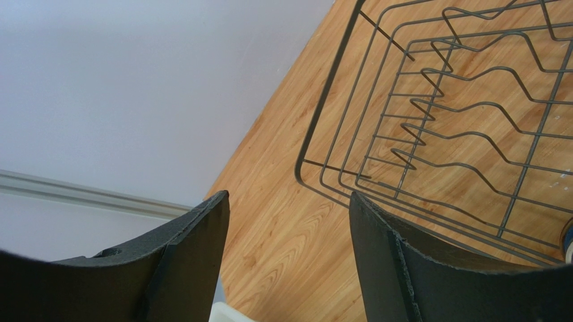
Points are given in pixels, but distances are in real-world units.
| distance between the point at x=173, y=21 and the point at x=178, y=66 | 0.08 meters |
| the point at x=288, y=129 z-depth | 0.58 meters |
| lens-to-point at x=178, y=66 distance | 0.55 meters |
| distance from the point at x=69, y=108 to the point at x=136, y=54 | 0.16 meters |
